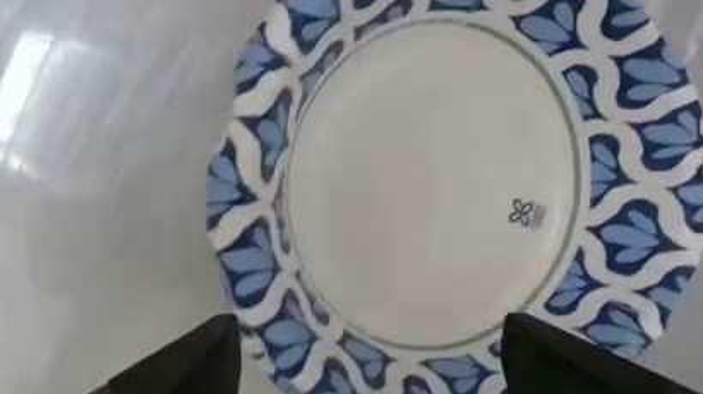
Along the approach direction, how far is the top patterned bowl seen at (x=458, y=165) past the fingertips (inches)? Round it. Approximately 5in.
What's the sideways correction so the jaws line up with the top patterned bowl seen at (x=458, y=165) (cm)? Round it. Right 5cm.
